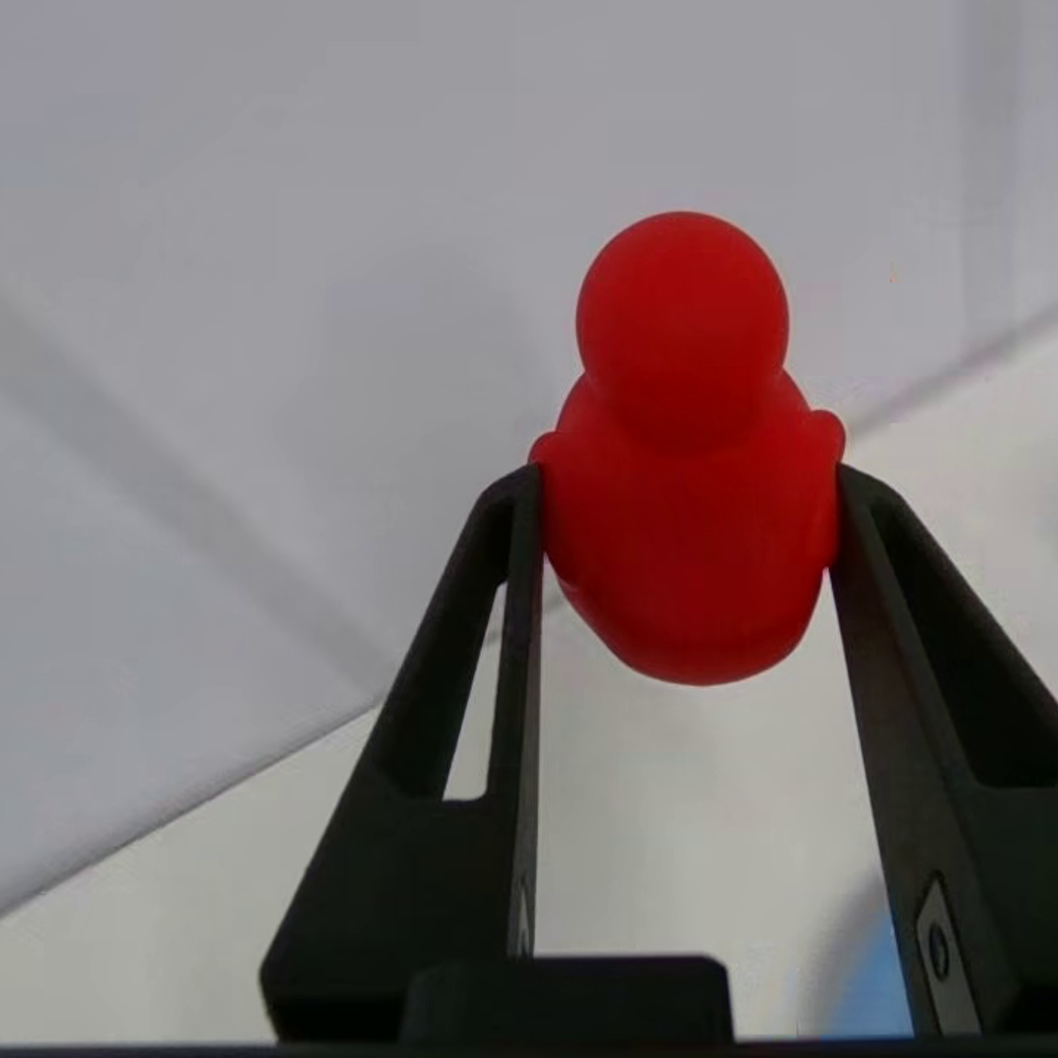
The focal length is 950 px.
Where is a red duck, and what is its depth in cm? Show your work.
Location: (689, 453)
Endpoints: (632, 666), (759, 249)
Size in the image = √((759 - 632)² + (666 - 249)²) = 436 px
Real size ≈ 5.1 cm
Distance = focal length × real size / size in the image = 950 × 5.1 / 436 = 11.1 cm
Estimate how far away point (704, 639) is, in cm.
11.1
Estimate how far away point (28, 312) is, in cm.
32.9
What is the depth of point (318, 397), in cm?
40.0
